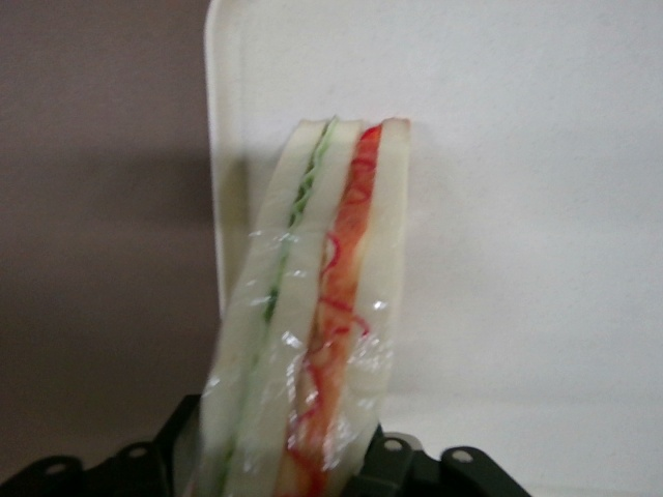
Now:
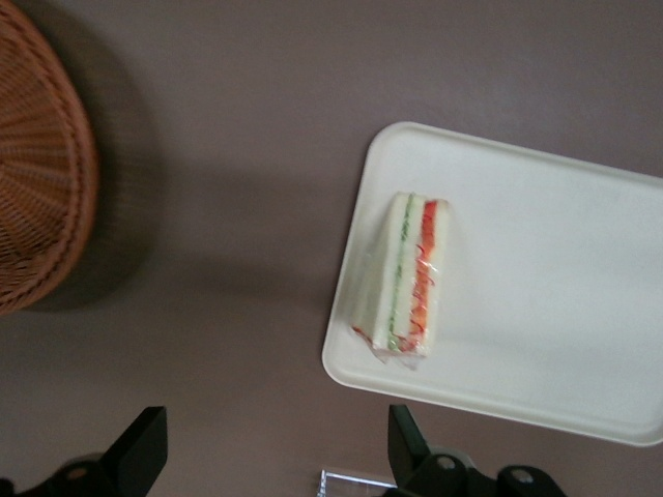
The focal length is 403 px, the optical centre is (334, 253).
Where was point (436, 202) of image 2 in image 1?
[382, 127]
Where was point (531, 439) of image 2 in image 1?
out of view
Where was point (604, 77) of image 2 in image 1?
out of view
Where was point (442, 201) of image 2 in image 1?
[397, 122]
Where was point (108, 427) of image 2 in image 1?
out of view
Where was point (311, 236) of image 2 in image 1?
[153, 247]
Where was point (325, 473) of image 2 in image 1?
out of view
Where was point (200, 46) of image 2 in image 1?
out of view
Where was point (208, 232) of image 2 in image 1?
out of view
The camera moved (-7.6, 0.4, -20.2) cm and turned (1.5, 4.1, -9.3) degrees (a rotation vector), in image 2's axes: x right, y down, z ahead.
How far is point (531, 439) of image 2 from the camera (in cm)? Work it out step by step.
In image 1: out of view, so can't triangulate
Depth by eye ≈ 43.4 cm
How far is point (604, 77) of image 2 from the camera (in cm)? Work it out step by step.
In image 1: out of view, so can't triangulate
Depth by eye ≈ 33.9 cm
